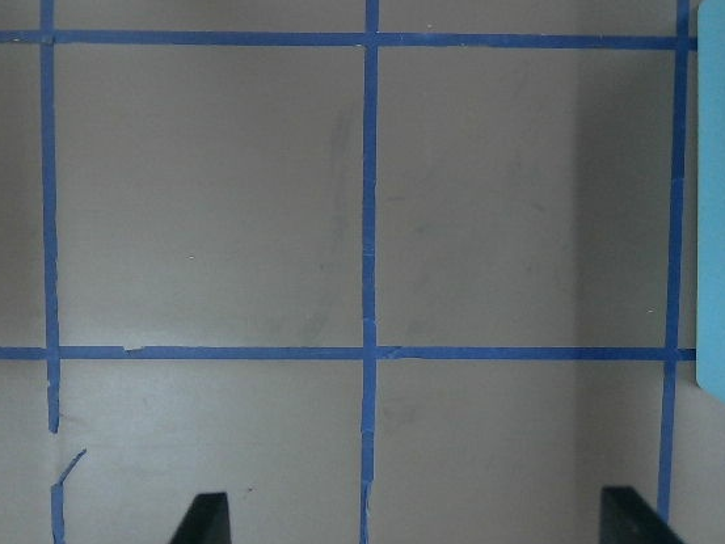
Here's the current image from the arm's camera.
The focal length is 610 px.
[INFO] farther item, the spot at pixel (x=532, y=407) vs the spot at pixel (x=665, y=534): the spot at pixel (x=532, y=407)
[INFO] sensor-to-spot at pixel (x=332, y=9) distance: 0.46 m
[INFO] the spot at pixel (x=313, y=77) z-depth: 0.46 m
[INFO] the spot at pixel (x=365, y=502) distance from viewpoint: 0.49 m
